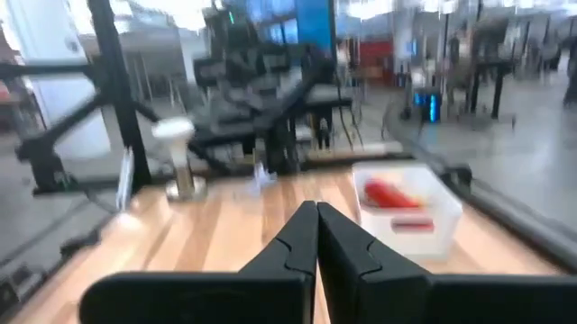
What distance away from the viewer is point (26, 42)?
3.050m

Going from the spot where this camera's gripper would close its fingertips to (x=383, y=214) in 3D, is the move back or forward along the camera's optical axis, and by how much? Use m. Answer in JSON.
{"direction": "forward", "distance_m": 0.299}

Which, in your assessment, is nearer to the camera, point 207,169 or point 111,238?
point 111,238

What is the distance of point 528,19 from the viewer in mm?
4411

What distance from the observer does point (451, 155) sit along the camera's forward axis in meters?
3.511

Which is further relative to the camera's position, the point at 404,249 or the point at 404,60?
the point at 404,60

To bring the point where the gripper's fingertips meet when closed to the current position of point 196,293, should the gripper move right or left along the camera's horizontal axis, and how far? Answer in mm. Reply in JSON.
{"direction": "left", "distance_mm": 22}

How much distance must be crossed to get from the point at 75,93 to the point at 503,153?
505.2 centimetres

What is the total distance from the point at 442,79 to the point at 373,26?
1.407m

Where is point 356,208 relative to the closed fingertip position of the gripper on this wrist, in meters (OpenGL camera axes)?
(0.123, -0.068, -0.483)

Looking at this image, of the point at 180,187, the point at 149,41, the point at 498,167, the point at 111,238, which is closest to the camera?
the point at 111,238

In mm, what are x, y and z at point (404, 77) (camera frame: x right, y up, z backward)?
(1886, 1447, -4852)

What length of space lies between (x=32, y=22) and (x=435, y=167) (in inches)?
162.52

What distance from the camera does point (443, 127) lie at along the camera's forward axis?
4.691 meters

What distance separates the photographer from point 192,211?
2.058 feet

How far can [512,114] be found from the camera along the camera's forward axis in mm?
4691

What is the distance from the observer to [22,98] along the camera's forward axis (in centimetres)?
296.1

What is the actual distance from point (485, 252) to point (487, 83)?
17.582ft

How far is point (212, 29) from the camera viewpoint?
1.909ft

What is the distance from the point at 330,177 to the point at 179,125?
1.251 feet

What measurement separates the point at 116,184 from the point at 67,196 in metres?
0.136

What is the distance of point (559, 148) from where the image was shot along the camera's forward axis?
3.466m

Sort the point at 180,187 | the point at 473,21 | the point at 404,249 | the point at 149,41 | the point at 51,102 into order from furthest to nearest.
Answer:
the point at 473,21 → the point at 149,41 → the point at 51,102 → the point at 180,187 → the point at 404,249

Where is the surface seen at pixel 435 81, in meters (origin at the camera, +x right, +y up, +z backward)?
(2.366, 1.372, -4.791)

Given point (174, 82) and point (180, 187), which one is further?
point (174, 82)

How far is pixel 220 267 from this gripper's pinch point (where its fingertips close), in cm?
38.0

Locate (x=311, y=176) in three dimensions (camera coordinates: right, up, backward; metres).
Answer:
(0.056, -0.030, -0.769)
